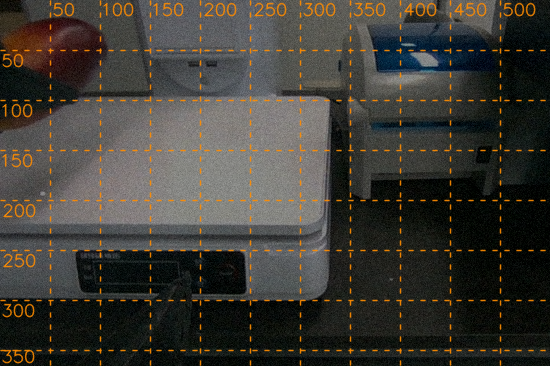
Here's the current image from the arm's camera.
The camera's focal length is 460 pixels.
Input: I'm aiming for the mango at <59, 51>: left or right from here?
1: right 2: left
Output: 2
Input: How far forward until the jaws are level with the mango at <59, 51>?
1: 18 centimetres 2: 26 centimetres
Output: 2
